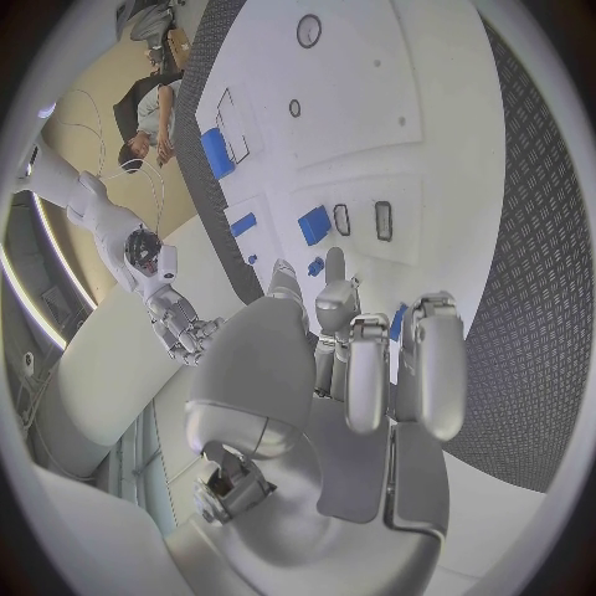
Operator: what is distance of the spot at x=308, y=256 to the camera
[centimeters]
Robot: 19.2 centimeters.
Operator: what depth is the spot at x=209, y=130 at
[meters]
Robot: 0.163 meters.
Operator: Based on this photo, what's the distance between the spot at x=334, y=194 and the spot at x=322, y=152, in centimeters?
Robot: 2.8 centimeters.
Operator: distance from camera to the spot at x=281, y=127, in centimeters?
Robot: 11.8 centimeters.
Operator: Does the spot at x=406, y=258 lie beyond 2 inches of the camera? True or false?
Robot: True.
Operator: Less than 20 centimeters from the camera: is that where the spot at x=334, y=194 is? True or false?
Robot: True.
